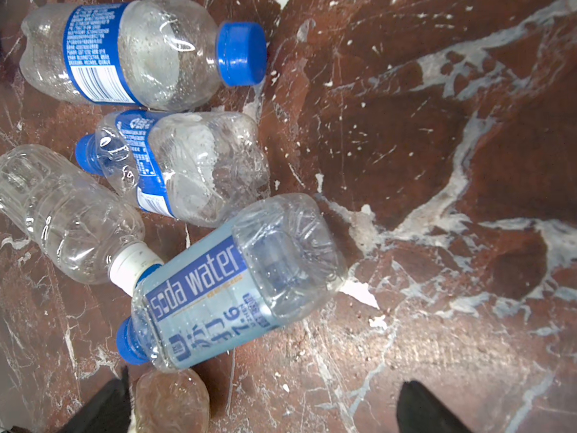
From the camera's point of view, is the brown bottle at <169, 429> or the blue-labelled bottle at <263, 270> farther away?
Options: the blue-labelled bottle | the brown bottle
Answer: the brown bottle
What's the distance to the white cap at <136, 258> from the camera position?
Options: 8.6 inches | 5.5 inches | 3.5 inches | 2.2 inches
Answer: 8.6 inches
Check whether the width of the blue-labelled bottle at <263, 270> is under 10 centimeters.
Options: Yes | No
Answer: Yes
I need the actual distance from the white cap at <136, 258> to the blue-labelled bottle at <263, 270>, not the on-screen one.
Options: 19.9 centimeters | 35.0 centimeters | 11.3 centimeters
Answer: 11.3 centimeters
